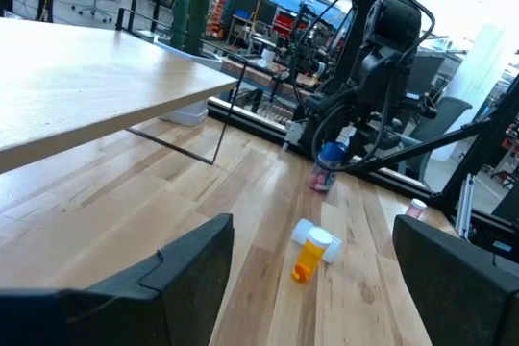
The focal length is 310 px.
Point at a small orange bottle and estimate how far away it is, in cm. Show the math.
Position in the image: (319, 240)
Edge pixels: (296, 280), (324, 229)
Span in the image = sqrt((324 - 296)^2 + (280 - 229)^2) = 58 px
Physical span ≈ 6.6 cm
Depth = focal length * physical span / span in the image = 310 * 6.6 / 58 = 35.3 cm
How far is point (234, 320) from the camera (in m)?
0.275
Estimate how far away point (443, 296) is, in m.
0.079
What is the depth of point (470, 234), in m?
0.758
